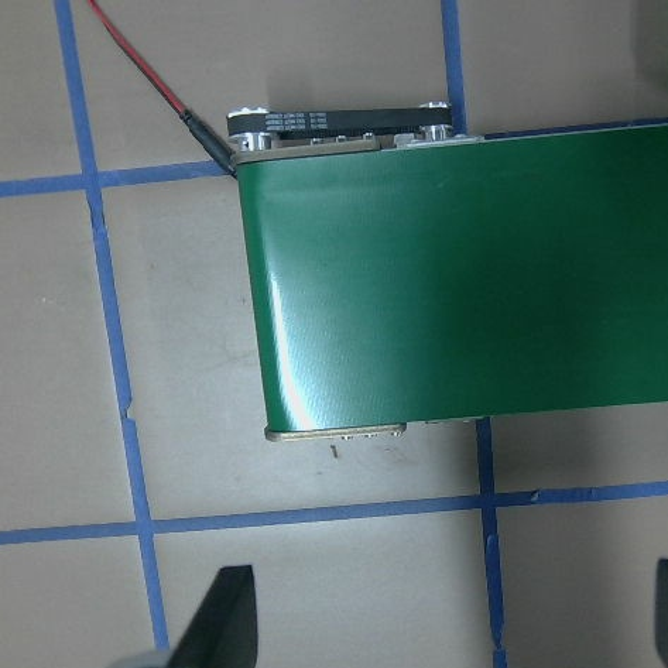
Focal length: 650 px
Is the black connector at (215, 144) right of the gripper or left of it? Looks like left.
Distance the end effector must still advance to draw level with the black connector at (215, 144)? 10.6 in more.
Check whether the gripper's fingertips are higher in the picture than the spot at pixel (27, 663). Yes.
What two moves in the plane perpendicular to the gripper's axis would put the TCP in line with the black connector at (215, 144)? It's 5.1 in to the left and 6.0 in up in the gripper's frame.
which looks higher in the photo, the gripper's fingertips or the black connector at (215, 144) The black connector at (215, 144) is higher in the photo.
